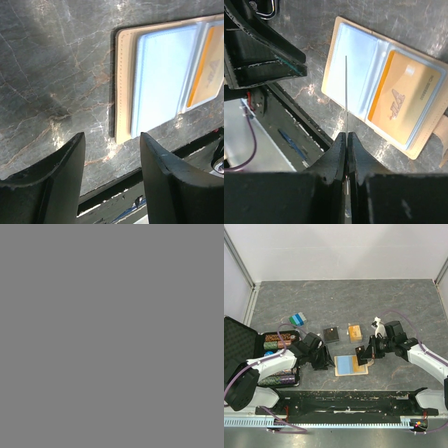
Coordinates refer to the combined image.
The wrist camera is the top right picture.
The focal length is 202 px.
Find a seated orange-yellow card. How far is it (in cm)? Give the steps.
Position in the image: (401, 95)
Opposite edges: (378, 87), (423, 109)
Span in pixels = √((423 − 378)² + (109 − 87)²) = 50 px
Physical span ≈ 5.3 cm
Distance from the camera = focal length × physical span ÷ span in pixels = 202 × 5.3 ÷ 50 = 21.4 cm
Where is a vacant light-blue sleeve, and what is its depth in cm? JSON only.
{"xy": [355, 70], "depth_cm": 23.6}
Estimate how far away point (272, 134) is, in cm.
46.0
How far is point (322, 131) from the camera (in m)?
0.33
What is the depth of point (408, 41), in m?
0.19
